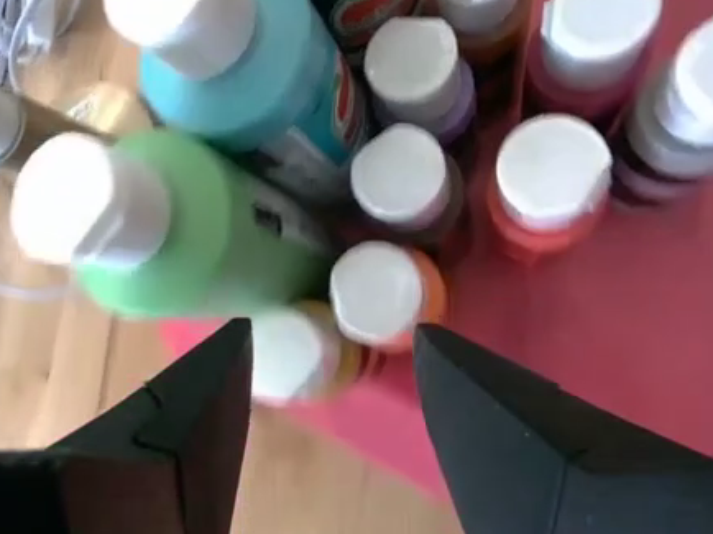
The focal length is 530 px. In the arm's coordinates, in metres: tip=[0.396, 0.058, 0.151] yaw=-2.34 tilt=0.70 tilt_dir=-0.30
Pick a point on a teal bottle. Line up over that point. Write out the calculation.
Teal bottle: at (250, 71)
Where the gripper would land: (375, 355)
Gap right in the picture ≈ -0.017 m
Gap up in the picture ≈ 0.064 m
Picture right, in the arm's axes = (cos(yaw), sin(yaw)) = (cos(-2.34), sin(-2.34)) = (-0.696, -0.718)
Picture up, in the arm's axes = (-sin(yaw), cos(yaw)) = (0.718, -0.696)
Move = gap right × picture right + gap up × picture up = -0.017 × (-0.696, -0.718) + 0.064 × (0.718, -0.696) = (0.058, -0.032) m
Target = tip + move = (0.396, 0.058) + (0.058, -0.032) = (0.454, 0.026) m
Distance to move = √(0.058² + (-0.032)²) = 0.066 m
Lined up before the move (within 0.02 m)? 0.066 ≥ 0.02, so no
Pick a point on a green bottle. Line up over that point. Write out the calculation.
Green bottle: at (186, 229)
Where the gripper would land: (375, 355)
Gap right in the picture ≈ -0.036 m
Gap up in the picture ≈ 0.028 m
Picture right, in the arm's axes = (cos(yaw), sin(yaw)) = (cos(-2.34), sin(-2.34)) = (-0.696, -0.718)
Picture up, in the arm's axes = (-sin(yaw), cos(yaw)) = (0.718, -0.696)
Move = gap right × picture right + gap up × picture up = -0.036 × (-0.696, -0.718) + 0.028 × (0.718, -0.696) = (0.045, 0.006) m
Target = tip + move = (0.396, 0.058) + (0.045, 0.006) = (0.441, 0.064) m
Distance to move = √(0.045² + 0.006²) = 0.045 m
Lined up before the move (within 0.02 m)? 0.045 ≥ 0.02, so no
